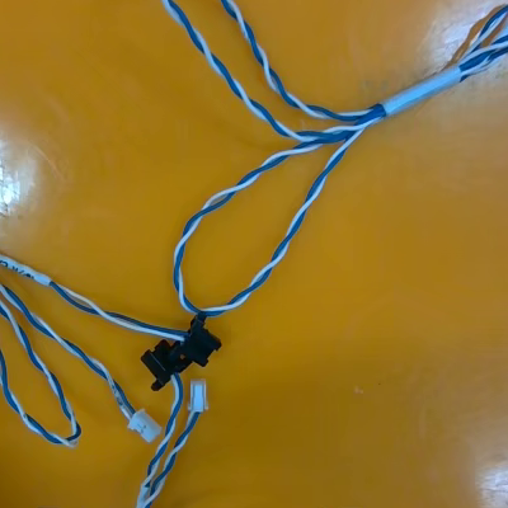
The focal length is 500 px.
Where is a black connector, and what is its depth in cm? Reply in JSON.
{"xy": [163, 362], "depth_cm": 13.7}
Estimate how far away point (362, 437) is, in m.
0.149
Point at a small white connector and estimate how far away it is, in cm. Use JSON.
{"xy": [140, 422], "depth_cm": 14.2}
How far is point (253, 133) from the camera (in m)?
0.130
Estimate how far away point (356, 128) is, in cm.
12.6
